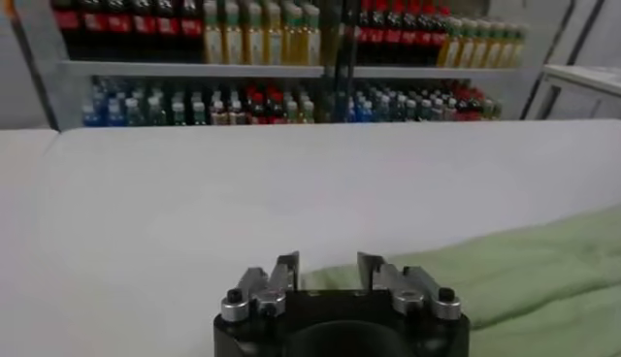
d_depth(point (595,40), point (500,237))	74.1 inches
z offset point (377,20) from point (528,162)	26.9 inches
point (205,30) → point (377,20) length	25.3 inches
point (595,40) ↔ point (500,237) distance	110.8 inches
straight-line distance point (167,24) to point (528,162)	42.9 inches
